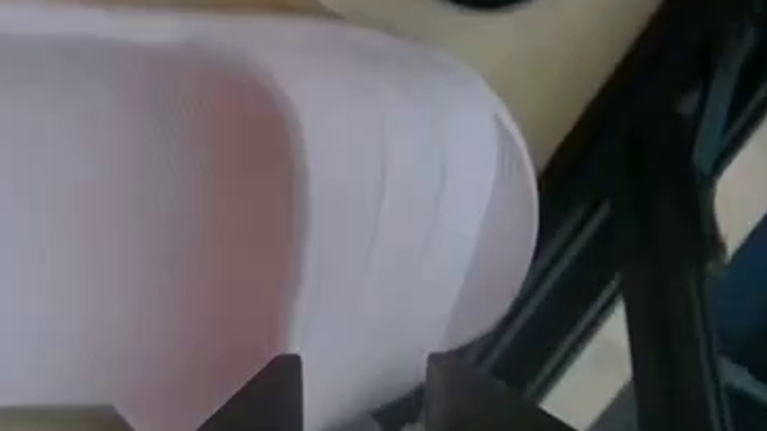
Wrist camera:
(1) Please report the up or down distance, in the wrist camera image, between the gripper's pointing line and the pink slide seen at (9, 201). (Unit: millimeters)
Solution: Around 16 millimeters up, I think.
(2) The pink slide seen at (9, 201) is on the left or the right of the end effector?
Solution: Left for the pink slide seen at (9, 201).
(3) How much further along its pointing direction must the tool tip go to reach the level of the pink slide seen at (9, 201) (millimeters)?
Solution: 45 millimeters from the fingertips.
